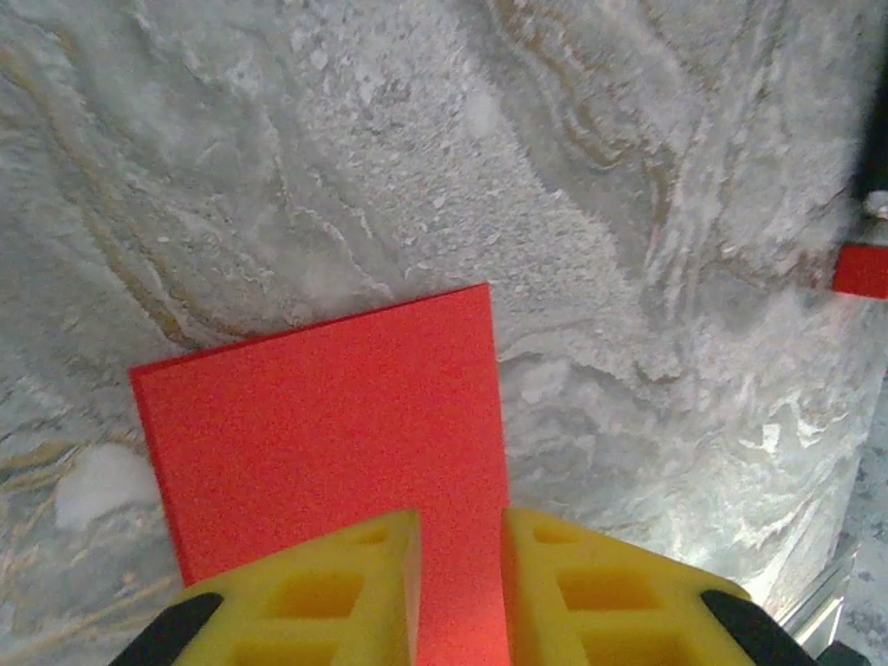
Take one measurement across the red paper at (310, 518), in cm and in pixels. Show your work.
Real span ≈ 9.9 cm
Endpoints: (176, 551), (505, 472)
Span in pixels = √((505 − 176)² + (551 − 472)²) = 338 px
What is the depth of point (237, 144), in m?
0.114
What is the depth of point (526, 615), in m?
0.064
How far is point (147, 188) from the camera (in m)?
0.106
